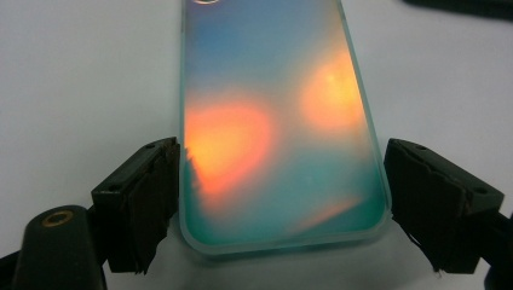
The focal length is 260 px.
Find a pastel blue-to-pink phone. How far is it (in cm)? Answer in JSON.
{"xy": [283, 185], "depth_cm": 8.7}
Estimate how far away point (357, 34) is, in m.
0.124
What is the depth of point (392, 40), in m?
0.122
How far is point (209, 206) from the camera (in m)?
0.086
